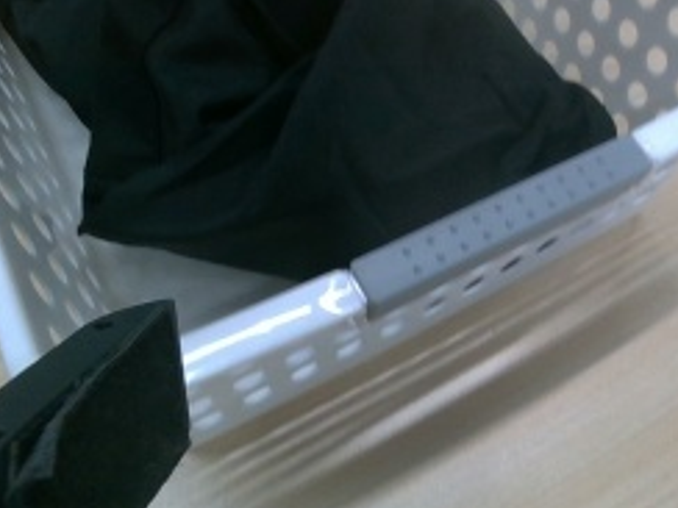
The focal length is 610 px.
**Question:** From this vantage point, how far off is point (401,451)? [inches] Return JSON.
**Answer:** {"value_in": 7.4}

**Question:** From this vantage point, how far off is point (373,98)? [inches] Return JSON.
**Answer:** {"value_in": 6.8}

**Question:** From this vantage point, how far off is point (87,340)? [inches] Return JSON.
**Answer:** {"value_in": 3.1}

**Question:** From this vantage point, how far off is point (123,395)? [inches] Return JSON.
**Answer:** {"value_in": 3.0}

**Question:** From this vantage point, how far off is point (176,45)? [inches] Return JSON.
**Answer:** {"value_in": 7.0}

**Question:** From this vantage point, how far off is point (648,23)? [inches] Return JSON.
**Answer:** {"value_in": 7.8}

